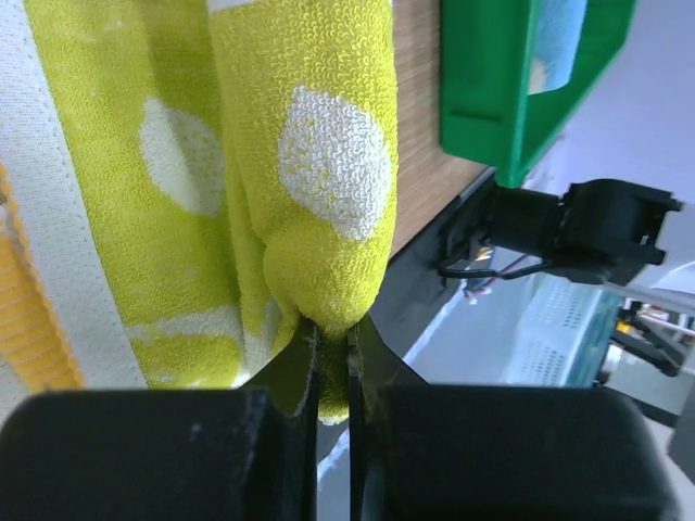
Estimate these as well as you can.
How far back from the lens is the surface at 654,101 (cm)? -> 55.7 cm
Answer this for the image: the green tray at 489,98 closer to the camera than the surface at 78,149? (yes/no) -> no
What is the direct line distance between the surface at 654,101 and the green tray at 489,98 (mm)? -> 439 mm
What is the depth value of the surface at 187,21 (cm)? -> 12.7 cm
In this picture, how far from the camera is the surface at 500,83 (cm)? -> 26.0 cm
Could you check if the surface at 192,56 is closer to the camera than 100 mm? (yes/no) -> no
